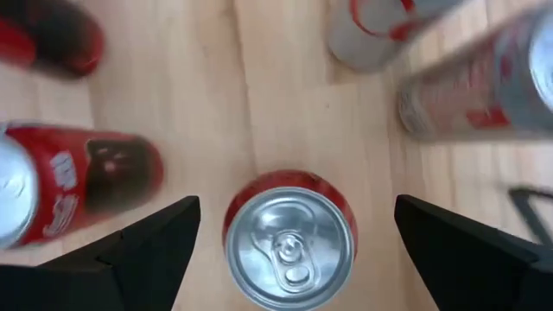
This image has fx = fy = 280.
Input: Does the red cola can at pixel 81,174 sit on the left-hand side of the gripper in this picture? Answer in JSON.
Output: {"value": true}
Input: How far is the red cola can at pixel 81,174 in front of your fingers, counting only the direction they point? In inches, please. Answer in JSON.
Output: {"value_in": 1.3}
